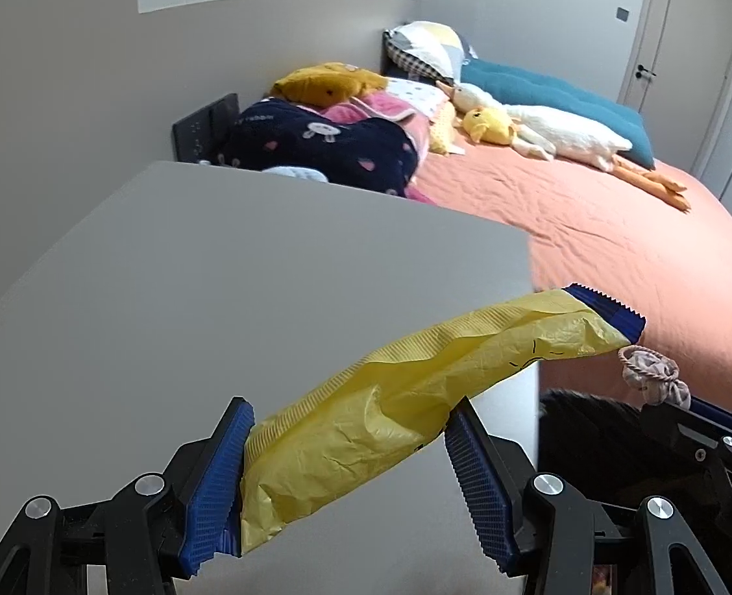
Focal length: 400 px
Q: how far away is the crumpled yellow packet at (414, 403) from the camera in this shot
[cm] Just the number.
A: 10.1
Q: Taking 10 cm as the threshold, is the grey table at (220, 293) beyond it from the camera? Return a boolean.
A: true
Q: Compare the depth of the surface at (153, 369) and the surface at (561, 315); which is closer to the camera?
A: surface at (561, 315)
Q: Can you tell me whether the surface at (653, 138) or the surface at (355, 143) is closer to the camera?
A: surface at (355, 143)
